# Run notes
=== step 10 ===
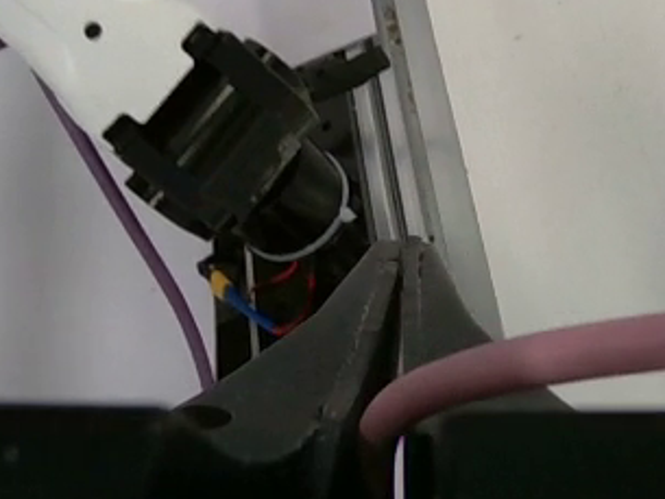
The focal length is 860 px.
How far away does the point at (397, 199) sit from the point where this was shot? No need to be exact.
Roughly 47cm

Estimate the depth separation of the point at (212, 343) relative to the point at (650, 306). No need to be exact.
Roughly 12cm

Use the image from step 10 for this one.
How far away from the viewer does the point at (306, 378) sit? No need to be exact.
Roughly 9cm

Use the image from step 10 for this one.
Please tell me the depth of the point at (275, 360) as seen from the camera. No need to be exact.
Roughly 10cm

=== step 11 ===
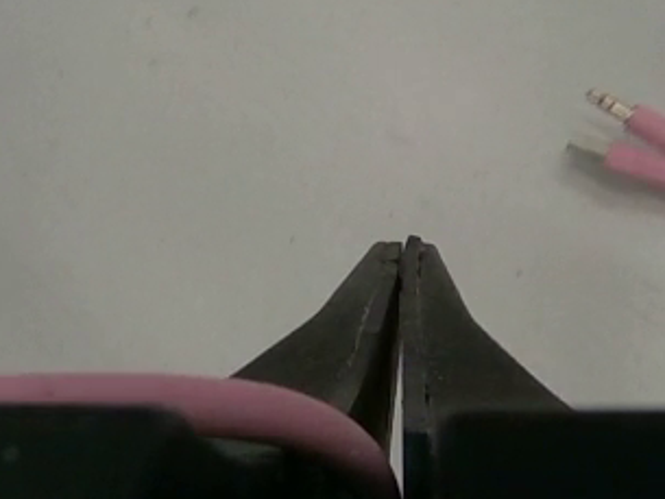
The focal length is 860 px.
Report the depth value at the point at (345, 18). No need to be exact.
Roughly 30cm

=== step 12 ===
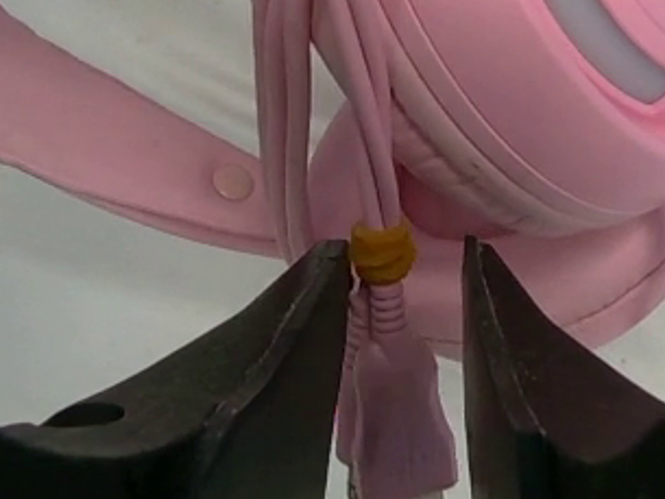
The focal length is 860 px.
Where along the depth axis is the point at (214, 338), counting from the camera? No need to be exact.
Roughly 10cm

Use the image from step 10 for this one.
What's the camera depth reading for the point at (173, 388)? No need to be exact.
Roughly 48cm

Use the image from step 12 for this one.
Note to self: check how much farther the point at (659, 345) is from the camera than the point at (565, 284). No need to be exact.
Roughly 13cm

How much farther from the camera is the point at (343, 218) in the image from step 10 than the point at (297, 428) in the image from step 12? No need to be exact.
35cm

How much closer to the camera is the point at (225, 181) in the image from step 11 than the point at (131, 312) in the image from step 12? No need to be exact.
6cm

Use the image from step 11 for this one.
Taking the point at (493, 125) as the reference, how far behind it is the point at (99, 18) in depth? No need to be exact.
Roughly 8cm

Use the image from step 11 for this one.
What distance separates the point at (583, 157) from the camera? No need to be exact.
Roughly 25cm

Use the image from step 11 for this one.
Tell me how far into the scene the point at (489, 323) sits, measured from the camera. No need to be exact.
Roughly 25cm

